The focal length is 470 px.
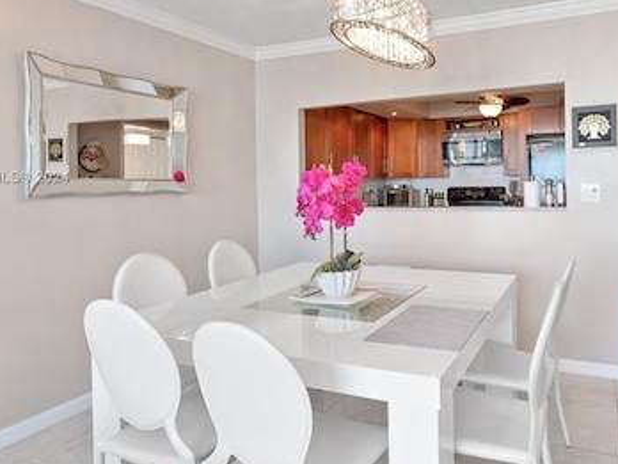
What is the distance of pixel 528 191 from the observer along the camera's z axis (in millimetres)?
3102

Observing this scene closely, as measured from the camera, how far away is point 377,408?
2711mm

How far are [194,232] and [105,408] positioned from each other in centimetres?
187

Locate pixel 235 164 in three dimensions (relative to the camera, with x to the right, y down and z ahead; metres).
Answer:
(-0.55, -0.56, 3.94)

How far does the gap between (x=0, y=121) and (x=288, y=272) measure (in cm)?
159

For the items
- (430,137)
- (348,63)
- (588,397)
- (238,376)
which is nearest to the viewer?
(238,376)

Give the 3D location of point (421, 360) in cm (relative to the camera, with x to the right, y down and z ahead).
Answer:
(33, 36, 133)

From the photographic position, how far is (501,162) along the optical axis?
4.92 meters

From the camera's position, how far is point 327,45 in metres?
3.64

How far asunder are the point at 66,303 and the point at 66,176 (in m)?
0.69

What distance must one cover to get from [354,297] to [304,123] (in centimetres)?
227

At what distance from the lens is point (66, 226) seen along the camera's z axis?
9.54 ft

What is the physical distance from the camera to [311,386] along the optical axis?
1407mm

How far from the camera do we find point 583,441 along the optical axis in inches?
83.7

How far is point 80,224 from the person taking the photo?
297 cm

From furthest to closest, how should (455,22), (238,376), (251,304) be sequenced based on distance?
(455,22)
(251,304)
(238,376)

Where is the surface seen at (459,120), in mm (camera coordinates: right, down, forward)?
(1768, -1312, 5129)

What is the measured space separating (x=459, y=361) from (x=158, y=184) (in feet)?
8.29

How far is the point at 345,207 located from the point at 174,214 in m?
1.86

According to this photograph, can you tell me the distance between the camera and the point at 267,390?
4.01 ft

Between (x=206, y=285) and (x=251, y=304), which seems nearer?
(x=251, y=304)

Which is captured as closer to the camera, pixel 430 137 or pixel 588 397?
pixel 588 397

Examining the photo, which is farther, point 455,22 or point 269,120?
point 269,120
